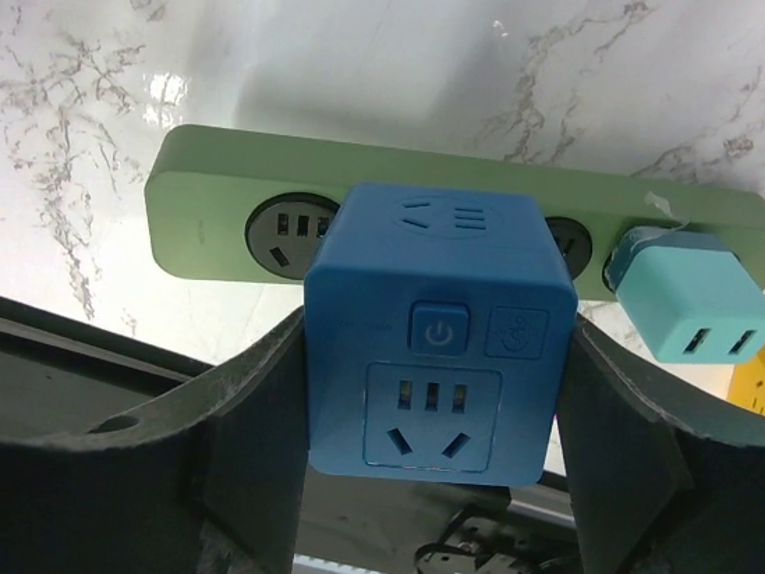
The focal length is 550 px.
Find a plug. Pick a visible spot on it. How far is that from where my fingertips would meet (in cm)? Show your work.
Where the fingertips would meet: pixel (436, 318), depth ≈ 14.9 cm
Plug: pixel (689, 297), depth ≈ 17.7 cm
Forward = object depth − fingertip depth = 17.7 − 14.9 = 2.8 cm
Right of the fingertips ≈ 8.2 cm
Down from the fingertips ≈ -0.3 cm
Distance = √(forward² + right² + down²) = √(2.8² + 8.2² + (-0.3)²) = 8.7 cm
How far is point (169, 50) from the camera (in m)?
0.207
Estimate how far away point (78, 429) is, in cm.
30.9
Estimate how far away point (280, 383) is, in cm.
10.5
